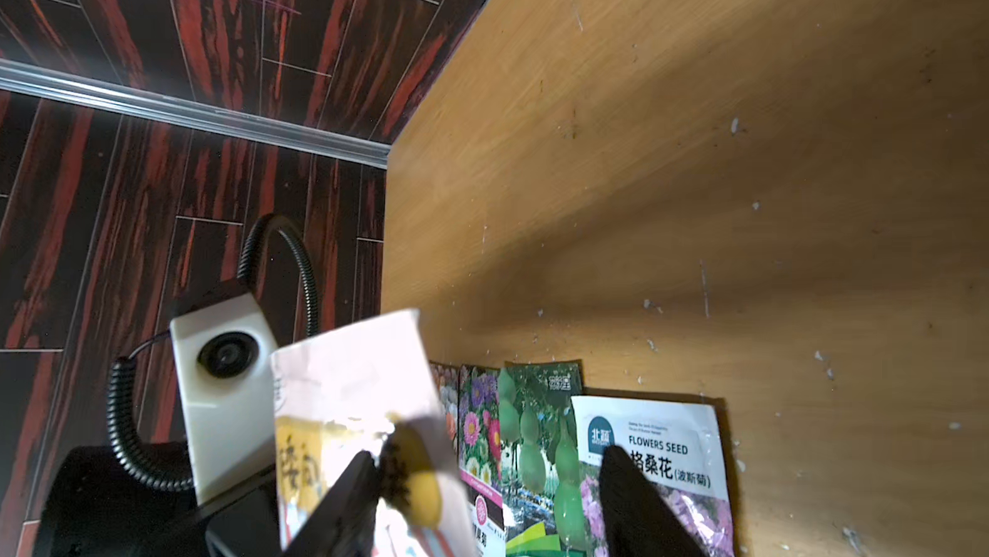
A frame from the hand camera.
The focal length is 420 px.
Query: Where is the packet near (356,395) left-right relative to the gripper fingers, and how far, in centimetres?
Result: 3.0 to the left
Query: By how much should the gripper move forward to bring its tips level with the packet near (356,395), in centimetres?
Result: 1.2
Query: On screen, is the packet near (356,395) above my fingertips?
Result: yes
